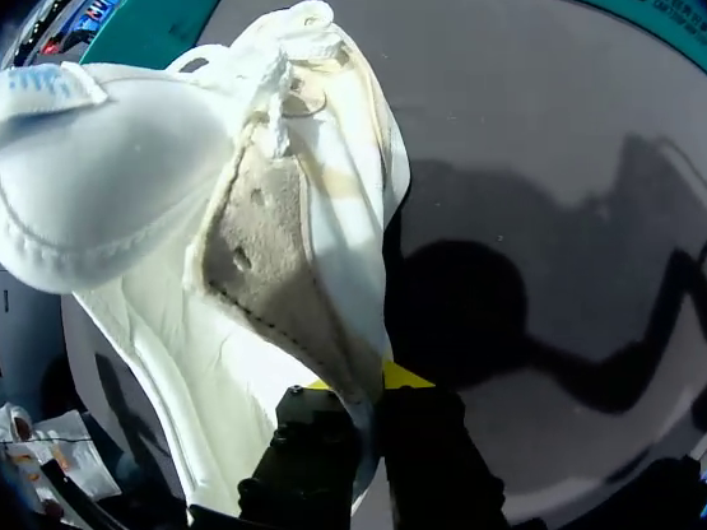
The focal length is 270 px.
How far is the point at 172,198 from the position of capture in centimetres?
17.8

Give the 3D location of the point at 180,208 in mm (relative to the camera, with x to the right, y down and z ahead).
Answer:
(-138, -44, 180)

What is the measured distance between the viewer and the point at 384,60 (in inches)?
5.78

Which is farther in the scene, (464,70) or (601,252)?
(464,70)

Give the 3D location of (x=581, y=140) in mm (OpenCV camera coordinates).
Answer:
(139, -77, 108)

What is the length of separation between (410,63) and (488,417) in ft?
0.751

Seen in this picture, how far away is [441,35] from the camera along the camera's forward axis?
0.135 m

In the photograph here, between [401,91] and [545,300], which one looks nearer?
[545,300]

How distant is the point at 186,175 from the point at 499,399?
26.8 centimetres

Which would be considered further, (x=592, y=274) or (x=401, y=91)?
(x=401, y=91)

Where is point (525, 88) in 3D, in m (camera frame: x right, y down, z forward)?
(0.108, -0.113, 0.119)

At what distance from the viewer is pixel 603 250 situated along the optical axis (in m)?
0.106

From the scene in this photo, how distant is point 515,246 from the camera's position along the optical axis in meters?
0.124

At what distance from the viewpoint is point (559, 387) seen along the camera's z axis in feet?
0.365

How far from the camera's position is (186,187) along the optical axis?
0.181m

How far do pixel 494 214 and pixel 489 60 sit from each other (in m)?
0.112

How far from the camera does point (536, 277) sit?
0.120 meters

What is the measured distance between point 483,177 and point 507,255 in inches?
1.73

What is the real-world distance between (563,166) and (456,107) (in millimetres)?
73

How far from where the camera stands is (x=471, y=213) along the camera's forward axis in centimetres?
13.1

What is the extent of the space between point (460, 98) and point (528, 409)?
0.191m
